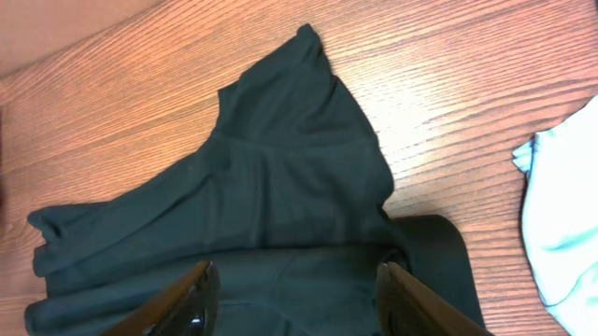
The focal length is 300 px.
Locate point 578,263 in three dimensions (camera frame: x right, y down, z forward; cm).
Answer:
(25.1, 8.6, 26.7)

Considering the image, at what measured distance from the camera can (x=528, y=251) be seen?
278mm

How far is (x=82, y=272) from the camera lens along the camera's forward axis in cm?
46.3

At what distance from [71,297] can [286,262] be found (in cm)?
35.1

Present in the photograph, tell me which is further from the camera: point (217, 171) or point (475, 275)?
point (217, 171)

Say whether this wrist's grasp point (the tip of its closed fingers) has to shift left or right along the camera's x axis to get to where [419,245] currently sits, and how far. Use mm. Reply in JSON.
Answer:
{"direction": "right", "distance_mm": 120}

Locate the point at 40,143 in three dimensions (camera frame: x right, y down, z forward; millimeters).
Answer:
(-426, -39, 500)

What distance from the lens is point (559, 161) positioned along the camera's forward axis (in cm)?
26.7

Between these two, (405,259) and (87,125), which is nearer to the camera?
(405,259)

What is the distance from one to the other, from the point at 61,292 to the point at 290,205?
1.354 ft

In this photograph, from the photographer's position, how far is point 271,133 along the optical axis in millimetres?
369

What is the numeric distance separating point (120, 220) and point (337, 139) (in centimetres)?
33.9

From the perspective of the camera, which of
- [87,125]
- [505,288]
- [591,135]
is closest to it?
[591,135]

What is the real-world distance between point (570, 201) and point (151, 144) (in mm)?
483

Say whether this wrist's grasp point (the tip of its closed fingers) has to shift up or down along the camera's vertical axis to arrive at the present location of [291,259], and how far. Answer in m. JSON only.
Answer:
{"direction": "down", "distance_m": 0.068}

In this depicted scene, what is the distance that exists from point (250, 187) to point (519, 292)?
302 mm

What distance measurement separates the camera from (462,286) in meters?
0.28

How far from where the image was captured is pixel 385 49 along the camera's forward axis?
33.1cm

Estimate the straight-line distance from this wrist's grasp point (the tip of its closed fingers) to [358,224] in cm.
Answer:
24.7

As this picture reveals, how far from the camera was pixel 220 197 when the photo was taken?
391 millimetres

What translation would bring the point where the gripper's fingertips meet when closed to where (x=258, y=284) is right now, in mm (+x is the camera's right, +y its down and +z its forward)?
(-43, 100, 251)

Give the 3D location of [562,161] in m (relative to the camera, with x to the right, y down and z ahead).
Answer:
(0.238, -0.005, 0.268)

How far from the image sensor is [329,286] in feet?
1.05

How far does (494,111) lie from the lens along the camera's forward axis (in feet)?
0.98

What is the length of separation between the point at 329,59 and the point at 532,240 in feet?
0.90

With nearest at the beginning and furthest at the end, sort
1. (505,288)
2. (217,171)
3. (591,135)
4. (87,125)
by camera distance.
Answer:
(591,135) → (505,288) → (217,171) → (87,125)
